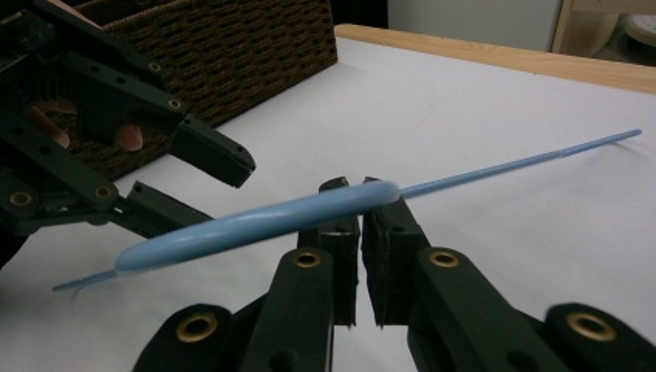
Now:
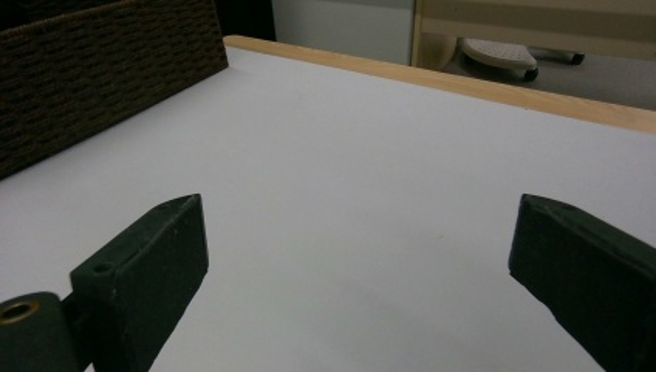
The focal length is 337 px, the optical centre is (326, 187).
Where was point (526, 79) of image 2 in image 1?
out of view
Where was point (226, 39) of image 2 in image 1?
[337, 28]
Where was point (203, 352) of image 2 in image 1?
out of view
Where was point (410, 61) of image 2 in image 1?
[551, 46]
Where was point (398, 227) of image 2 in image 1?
out of view
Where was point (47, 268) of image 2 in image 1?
[99, 332]
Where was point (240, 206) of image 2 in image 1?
hidden
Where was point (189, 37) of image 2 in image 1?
[295, 28]
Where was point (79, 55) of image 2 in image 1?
[171, 53]
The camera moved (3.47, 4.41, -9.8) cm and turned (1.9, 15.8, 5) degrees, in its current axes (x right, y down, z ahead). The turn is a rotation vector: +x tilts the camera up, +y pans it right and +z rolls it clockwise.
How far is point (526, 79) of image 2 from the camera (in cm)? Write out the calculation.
Same point in image 1: out of view, so can't triangulate
Depth: about 158.8 cm
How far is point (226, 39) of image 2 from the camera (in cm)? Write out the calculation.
Same point in image 1: (337, 28)
Lens distortion: small
Without the rotation = (337, 28) rotated by (-1.9, -15.8, -5) degrees = (229, 40)
Disparity in x = 229 - 226 = 3 px, too small to triangulate
Depth: about 64.7 cm
